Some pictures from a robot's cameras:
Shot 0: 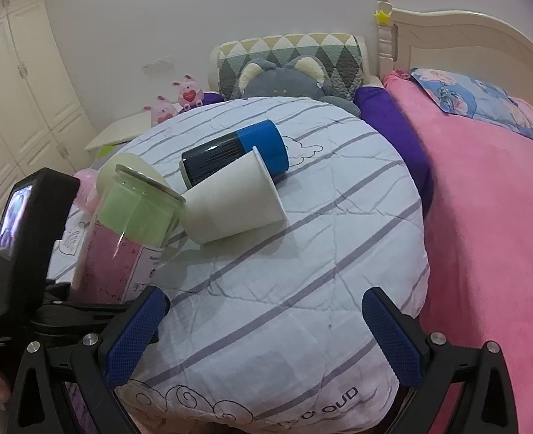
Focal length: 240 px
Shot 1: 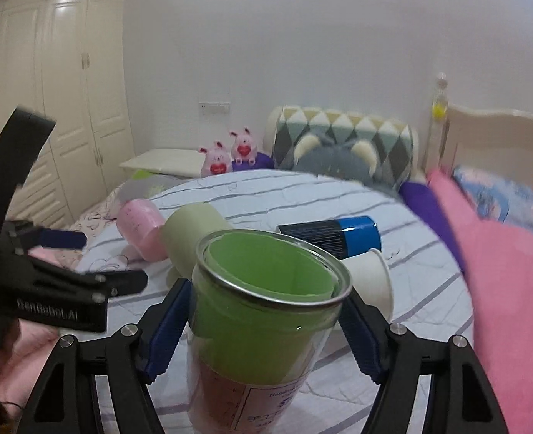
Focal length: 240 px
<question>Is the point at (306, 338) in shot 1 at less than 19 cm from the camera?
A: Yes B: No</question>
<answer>A</answer>
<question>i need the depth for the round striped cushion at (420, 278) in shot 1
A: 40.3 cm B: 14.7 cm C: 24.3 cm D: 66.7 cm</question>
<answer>C</answer>
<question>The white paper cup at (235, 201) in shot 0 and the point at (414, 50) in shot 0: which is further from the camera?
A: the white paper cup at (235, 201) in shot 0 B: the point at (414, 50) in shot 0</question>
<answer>B</answer>
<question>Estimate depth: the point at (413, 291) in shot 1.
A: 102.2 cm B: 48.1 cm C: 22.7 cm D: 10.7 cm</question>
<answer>C</answer>
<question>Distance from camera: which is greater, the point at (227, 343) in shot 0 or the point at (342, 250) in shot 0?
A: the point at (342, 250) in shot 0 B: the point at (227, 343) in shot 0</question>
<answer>A</answer>
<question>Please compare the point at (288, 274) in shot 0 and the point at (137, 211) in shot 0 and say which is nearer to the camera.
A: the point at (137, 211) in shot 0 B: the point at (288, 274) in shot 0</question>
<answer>A</answer>
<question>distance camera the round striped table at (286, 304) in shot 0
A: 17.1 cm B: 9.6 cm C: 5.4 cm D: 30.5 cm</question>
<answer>A</answer>
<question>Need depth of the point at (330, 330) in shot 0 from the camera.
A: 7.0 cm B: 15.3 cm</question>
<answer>B</answer>
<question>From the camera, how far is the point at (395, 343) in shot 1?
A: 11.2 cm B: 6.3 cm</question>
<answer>B</answer>
